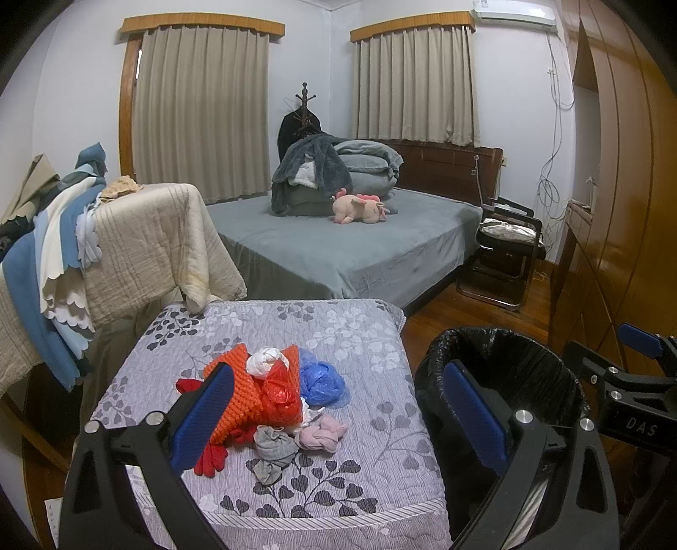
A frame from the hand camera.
Estimate the distance from the camera to the white wad seen at column 265, row 360.
0.33 m
Where along the depth axis is the blue bag seen at column 322, row 381, counting from the camera?
0.37 m
The red bag seen at column 280, row 398 is less than 0.43 m from camera, true?
yes
What's the distance from my viewpoint to pixel column 222, row 333?
0.51 m
Compute the depth of pixel column 237, row 334 in camera coordinates.
0.51 m
Between the blue bag seen at column 322, row 381 and the white wad seen at column 265, row 360, what's the distance?
0.09 m
In this image, which is closer: pixel column 261, row 108 or pixel column 171, row 390?
pixel column 171, row 390
Give me the range from the camera to pixel column 534, row 396.
0.40 m
